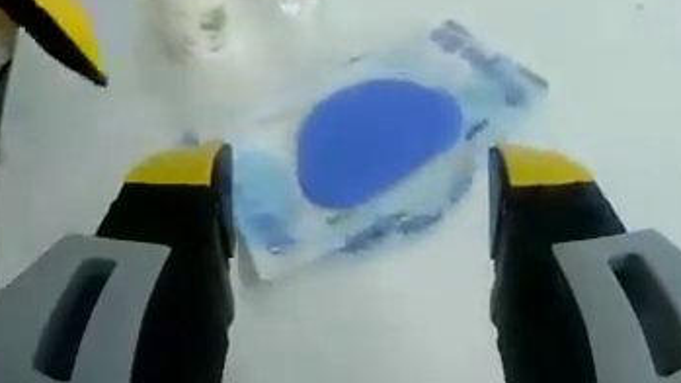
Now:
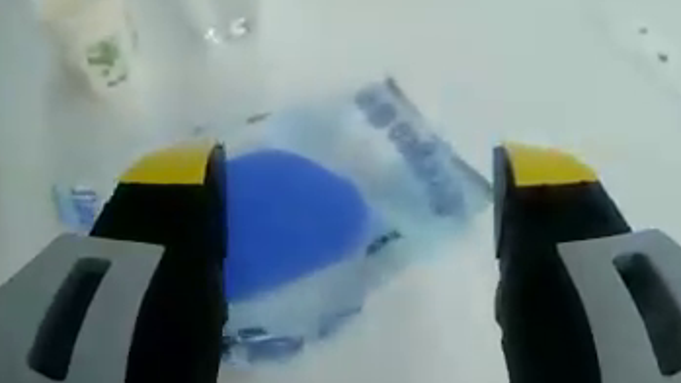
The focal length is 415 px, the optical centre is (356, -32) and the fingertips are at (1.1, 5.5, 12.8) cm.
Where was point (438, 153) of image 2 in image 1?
[502, 62]
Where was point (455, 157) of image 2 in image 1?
[516, 65]
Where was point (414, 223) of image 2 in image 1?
[495, 113]
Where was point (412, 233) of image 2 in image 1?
[495, 121]
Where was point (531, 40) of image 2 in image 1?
out of view
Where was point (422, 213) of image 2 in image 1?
[499, 106]
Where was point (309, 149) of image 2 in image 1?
[404, 73]
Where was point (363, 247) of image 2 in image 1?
[463, 135]
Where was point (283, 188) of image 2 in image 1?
[385, 105]
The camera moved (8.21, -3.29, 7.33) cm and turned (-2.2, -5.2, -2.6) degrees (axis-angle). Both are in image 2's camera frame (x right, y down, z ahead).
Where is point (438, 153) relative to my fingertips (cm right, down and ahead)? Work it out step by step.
Match in image 1: (502, 62)
Lens distortion: large, but it mostly cancels out here
Corrected for the turn = (502, 62) rotated by (2.2, 5.2, 2.6) degrees = (540, 56)
Disparity in x = 540 - 438 = 102 px
Pixels from centre = 540 - 356 = 184 px
Depth = (focal length · move right - pixels from centre · move ahead) / disparity = (415 · 8.21 - 184 · 7.33) / 102 = (3407.15 - 1348.72) / 102 = 2058.43 / 102 = 20.2 cm
Right of the camera ≈ 4.4 cm
Down from the camera ≈ 9.9 cm
From the fingertips = (right, down, depth) - fingertips = (4.4, 9.9, 20.2) - (1.1, 5.5, 12.8) = (3.3, 4.4, 7.4) cm
If I closed now, would that point be between the fingertips? no
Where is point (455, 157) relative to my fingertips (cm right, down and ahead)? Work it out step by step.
Match in image 1: (516, 65)
Lens distortion: too large to triangulate
Depth by eye ≈ 18.9 cm
Right of the camera ≈ 5.0 cm
Down from the camera ≈ 9.5 cm
From the fingertips = (right, down, depth) - fingertips = (5.0, 9.5, 18.9) - (1.1, 5.5, 12.8) = (3.9, 4.0, 6.1) cm
If I closed now, would that point be between the fingertips? no
